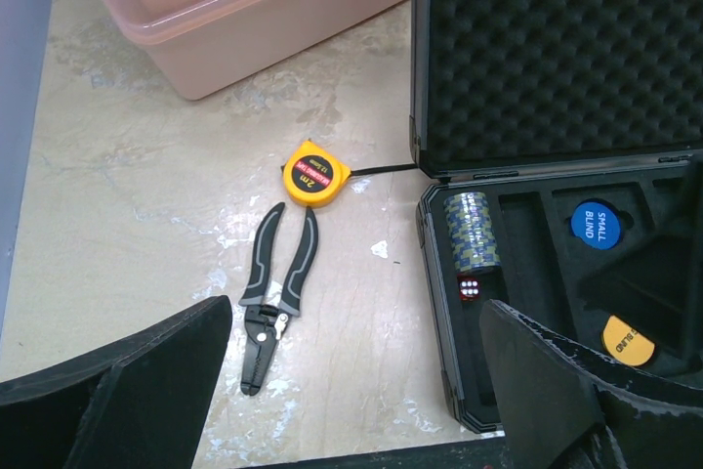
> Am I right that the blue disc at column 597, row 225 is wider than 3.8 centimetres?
yes
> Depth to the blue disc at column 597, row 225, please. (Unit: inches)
approx. 15.8 inches
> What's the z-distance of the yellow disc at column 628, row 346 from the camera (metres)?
approx. 0.371 metres
